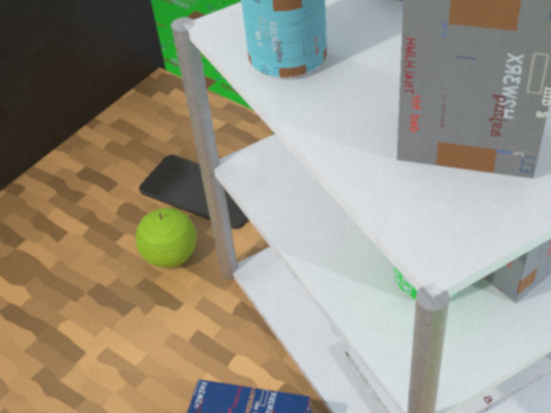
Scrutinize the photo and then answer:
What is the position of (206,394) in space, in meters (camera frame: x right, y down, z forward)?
(-0.067, 0.184, 0.820)

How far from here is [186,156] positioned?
1.139m

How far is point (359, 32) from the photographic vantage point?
27.85 inches

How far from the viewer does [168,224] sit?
3.180 ft

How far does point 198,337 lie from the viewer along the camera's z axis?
0.938 metres

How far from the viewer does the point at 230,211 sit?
41.47 inches

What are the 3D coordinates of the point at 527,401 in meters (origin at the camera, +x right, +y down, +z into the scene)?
(0.258, 0.199, 0.841)

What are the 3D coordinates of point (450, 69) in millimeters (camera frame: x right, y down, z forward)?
(112, -88, 527)

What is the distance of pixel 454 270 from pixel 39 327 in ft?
1.938

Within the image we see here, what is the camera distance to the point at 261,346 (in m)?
0.924

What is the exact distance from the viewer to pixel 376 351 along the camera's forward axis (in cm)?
69.4

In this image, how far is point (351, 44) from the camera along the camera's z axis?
2.285ft

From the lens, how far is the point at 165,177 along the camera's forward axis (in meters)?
1.103
